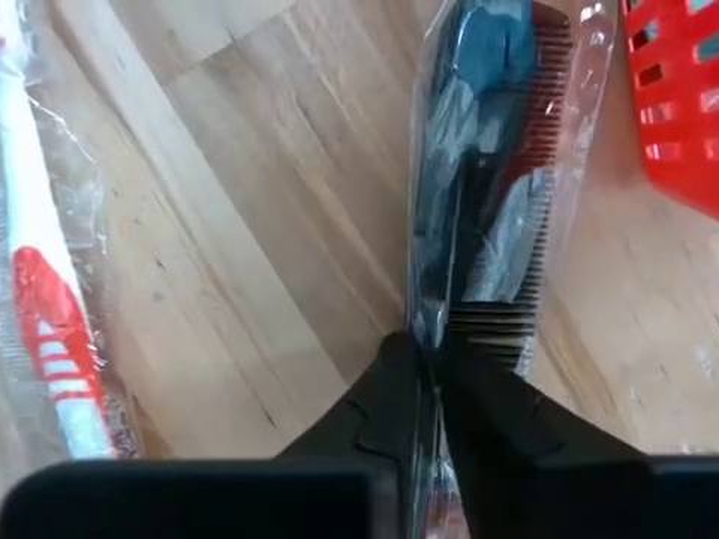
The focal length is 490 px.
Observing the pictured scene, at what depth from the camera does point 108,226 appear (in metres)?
0.099

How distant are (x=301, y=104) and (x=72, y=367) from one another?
0.070 metres

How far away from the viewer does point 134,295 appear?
0.102 m

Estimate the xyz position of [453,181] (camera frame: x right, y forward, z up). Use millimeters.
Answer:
(18, 91, 17)

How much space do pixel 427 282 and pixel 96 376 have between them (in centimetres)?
7.2

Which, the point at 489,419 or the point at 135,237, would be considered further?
the point at 135,237

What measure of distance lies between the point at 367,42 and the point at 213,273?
2.14 inches

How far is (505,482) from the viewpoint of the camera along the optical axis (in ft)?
0.210

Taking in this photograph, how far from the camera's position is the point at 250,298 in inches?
4.04

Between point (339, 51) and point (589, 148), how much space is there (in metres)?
0.053

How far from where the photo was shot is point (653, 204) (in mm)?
97

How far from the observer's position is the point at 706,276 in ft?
0.329

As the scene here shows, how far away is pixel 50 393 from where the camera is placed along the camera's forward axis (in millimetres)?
104

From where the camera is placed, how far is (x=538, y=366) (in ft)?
0.348

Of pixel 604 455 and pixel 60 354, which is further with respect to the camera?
pixel 60 354

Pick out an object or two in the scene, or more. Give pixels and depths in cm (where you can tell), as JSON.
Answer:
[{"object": "wrapped comb", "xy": [475, 322], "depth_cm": 9.6}, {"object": "clear wrapper", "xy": [492, 165]}, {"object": "wrapped red-and-white toothbrush", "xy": [39, 285], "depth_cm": 9.8}]

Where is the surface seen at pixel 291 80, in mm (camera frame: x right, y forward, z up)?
(-13, 93, 36)
